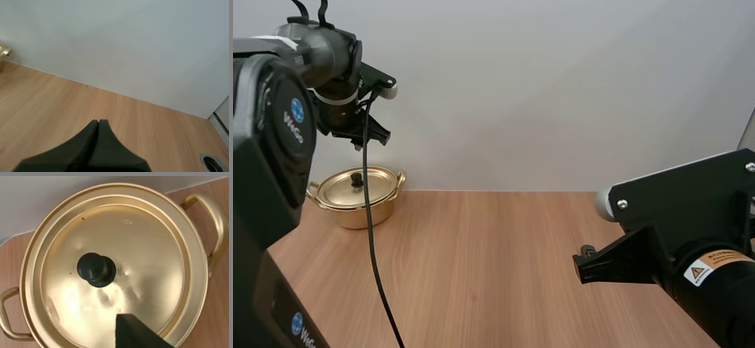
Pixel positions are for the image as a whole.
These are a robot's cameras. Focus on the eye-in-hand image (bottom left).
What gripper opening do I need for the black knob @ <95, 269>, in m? 0.035 meters
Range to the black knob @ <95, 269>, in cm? 24.8 centimeters
